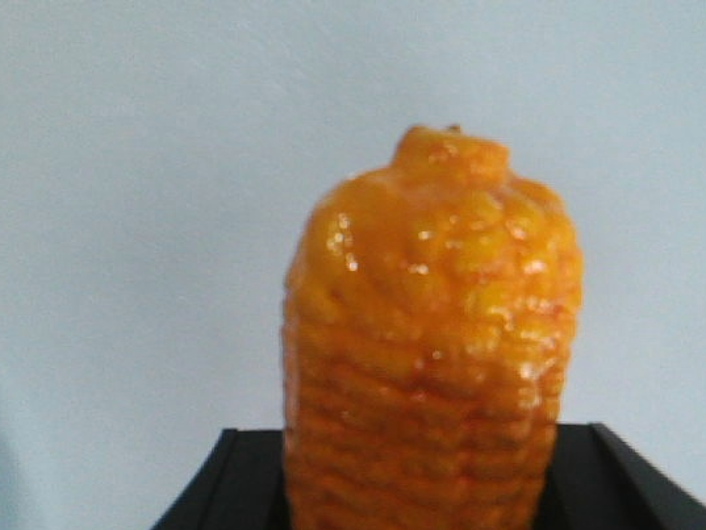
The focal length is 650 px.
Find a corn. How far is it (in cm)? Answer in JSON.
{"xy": [431, 282], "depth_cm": 7.9}
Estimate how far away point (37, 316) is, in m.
0.207
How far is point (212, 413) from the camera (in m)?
0.208
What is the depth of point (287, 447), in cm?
9.4
